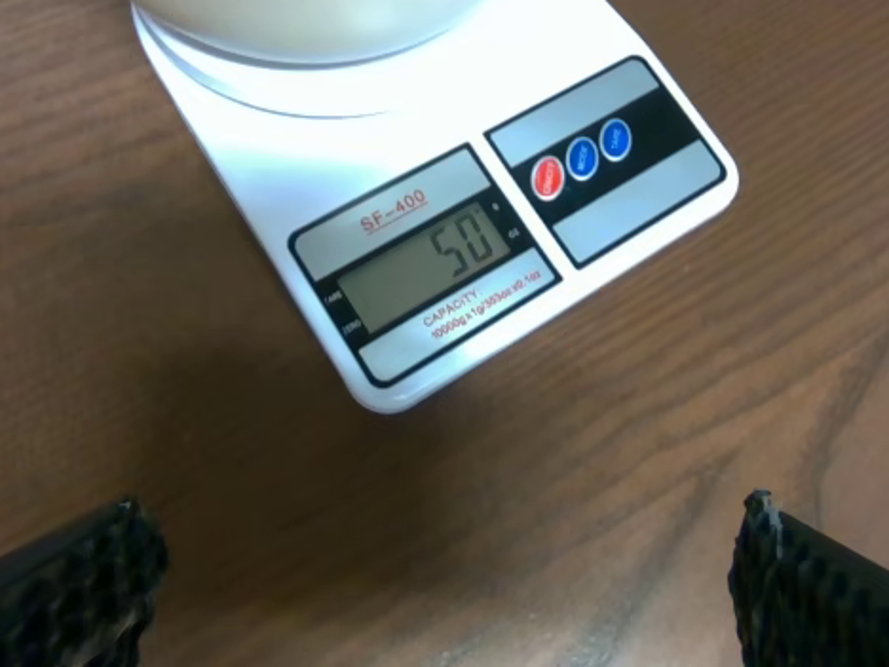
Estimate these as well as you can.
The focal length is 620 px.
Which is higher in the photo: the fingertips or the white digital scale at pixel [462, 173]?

the white digital scale at pixel [462, 173]

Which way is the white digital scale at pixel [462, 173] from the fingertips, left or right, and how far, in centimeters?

right: 0.4 centimeters

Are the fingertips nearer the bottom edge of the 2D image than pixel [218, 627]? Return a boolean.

false

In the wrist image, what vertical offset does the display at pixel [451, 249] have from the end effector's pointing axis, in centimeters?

up: 0.9 centimeters

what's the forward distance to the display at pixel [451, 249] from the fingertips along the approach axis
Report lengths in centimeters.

11.1 centimeters

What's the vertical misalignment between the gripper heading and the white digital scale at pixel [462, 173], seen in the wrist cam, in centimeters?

up: 2.9 centimeters

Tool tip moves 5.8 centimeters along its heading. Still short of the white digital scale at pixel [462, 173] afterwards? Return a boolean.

true

